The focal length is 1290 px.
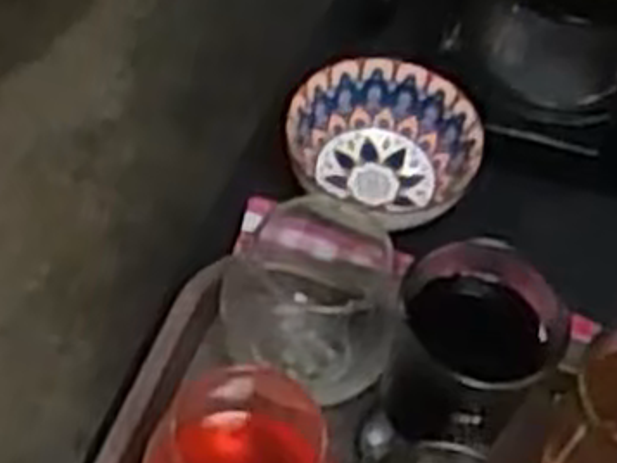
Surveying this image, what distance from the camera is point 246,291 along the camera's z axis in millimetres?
700

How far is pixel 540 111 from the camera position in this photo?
30.35 inches

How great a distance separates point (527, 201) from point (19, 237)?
858 mm

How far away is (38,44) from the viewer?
5.489ft

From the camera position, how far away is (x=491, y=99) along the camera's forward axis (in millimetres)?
770

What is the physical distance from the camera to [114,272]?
1.473 metres

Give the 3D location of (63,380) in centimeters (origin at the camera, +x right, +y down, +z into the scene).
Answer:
(-26.6, 16.2, 140.0)

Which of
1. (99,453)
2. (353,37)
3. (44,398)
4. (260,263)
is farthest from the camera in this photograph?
(44,398)

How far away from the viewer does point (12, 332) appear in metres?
1.426

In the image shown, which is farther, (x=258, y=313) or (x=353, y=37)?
(x=353, y=37)

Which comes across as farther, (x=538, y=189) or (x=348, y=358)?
(x=538, y=189)

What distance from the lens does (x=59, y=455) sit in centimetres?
135.1

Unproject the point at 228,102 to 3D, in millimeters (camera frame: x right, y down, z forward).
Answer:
(-99, -161, 1609)

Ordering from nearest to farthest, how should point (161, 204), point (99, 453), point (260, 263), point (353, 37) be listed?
point (99, 453) → point (260, 263) → point (353, 37) → point (161, 204)

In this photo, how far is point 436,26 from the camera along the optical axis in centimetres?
76.8

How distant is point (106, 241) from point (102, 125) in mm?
193

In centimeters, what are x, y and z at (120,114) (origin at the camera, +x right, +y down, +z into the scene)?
(-24.0, -14.8, 163.2)

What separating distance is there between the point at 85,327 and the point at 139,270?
0.091m

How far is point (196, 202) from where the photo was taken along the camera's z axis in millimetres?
1525

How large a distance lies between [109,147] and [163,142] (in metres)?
0.068

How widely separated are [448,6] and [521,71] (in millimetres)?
57

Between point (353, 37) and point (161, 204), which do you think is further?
point (161, 204)

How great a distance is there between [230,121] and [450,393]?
1.057m
